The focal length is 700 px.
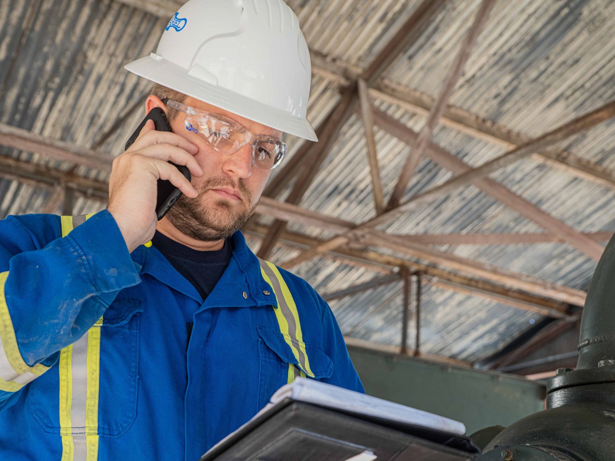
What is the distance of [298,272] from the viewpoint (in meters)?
9.91

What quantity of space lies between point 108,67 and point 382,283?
5.36 m

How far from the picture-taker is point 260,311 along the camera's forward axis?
76.0 inches

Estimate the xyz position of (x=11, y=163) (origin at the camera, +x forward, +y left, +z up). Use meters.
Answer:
(7.12, 3.08, 0.70)

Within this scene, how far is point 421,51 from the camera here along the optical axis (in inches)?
275

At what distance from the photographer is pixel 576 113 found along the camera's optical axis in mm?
8032

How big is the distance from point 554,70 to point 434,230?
2710 mm

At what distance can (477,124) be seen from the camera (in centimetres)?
784

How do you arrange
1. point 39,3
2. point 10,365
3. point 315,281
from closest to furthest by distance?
1. point 10,365
2. point 39,3
3. point 315,281

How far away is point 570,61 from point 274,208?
346 cm

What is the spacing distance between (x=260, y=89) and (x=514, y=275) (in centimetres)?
824

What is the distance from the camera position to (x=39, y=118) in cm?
654

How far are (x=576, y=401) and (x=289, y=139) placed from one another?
5409mm

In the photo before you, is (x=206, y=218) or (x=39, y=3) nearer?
(x=206, y=218)

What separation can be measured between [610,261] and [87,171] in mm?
6075

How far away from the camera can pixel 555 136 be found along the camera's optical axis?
602 centimetres

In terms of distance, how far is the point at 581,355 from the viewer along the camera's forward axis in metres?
2.58

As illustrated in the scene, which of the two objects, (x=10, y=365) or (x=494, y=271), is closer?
(x=10, y=365)

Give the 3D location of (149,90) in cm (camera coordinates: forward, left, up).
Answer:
(636, 146, 129)

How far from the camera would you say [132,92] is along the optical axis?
6453 millimetres

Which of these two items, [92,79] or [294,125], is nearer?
[294,125]

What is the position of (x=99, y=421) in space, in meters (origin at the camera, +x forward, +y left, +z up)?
(1.50, 0.45, -0.42)

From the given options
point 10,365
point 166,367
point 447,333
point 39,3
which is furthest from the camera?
point 447,333
